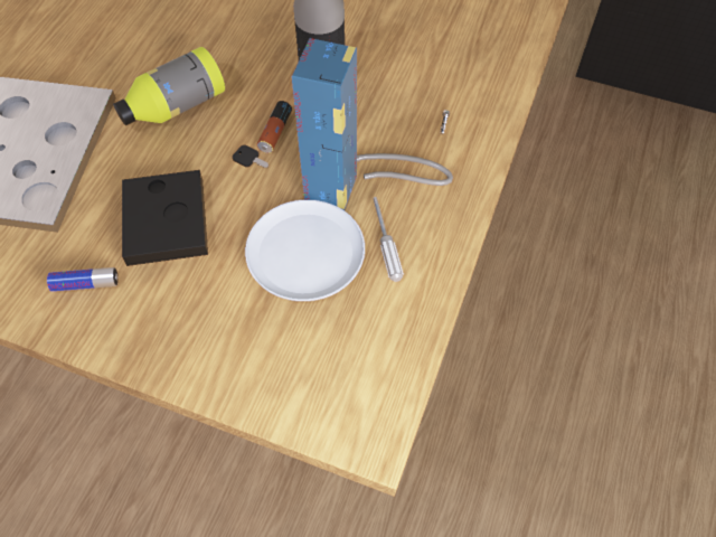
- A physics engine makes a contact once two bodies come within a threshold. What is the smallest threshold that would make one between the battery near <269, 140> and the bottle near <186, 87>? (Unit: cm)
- 6.8 cm
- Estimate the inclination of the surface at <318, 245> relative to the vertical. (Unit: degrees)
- 90 deg
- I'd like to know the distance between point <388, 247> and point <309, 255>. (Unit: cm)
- 8.9 cm
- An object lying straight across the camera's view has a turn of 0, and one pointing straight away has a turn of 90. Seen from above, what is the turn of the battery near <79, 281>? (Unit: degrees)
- 5 deg
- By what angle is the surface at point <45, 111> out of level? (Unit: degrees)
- 0 deg
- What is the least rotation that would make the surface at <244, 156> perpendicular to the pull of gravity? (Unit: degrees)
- 1 deg
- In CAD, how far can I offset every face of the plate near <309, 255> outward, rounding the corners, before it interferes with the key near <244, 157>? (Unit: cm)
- 6.7 cm
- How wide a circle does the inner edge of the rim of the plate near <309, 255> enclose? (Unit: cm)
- 12.9 cm
